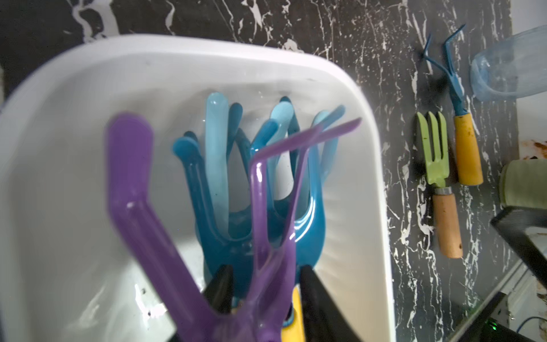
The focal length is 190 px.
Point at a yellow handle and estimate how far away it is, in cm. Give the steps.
Position in the image: (468, 158)
Opposite edges: (462, 115), (471, 185)
Size in pixels = sqrt((471 - 462)^2 + (185 - 115)^2) = 71 px
True size ≈ 9.6 cm
Depth = focal length * true size / size in pixels = 190 * 9.6 / 71 = 25.7 cm
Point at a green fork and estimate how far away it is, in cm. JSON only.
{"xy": [437, 166], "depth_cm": 25.4}
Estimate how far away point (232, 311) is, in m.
0.081
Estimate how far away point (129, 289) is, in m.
0.114
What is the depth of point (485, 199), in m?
0.338
